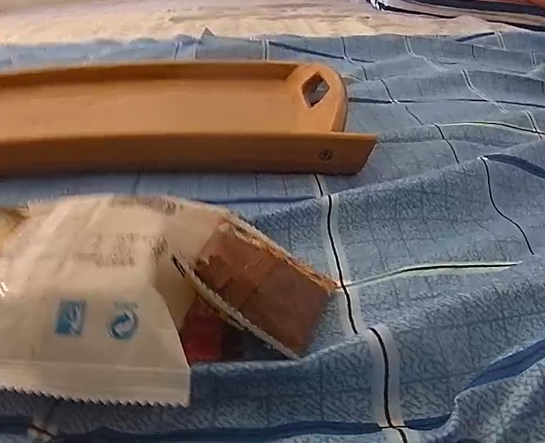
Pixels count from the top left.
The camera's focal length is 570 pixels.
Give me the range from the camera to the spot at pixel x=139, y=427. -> Close to 6.2 inches.
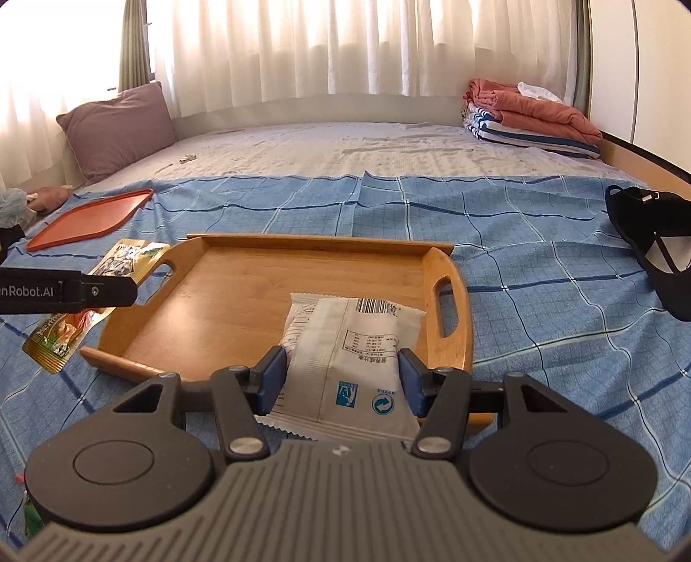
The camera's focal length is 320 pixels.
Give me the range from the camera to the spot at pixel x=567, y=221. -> Close to 18.8 inches.
